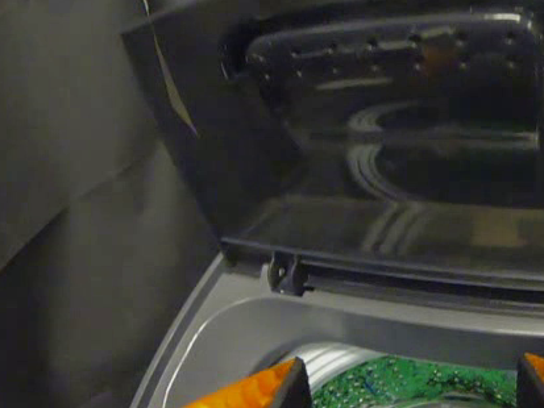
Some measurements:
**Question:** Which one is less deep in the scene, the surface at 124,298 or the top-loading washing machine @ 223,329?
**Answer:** The top-loading washing machine @ 223,329

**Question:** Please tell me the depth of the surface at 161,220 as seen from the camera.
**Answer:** 76.1 cm

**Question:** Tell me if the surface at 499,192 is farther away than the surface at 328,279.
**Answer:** No

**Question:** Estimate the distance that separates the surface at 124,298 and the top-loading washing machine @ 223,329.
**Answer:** 47.3 cm

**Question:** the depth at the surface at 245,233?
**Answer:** 34.8 cm

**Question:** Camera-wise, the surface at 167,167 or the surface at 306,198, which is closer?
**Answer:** The surface at 306,198

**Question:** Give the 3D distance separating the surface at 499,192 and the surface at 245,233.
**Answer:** 20.3 cm

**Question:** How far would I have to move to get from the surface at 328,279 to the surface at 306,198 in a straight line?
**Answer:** 8.1 cm

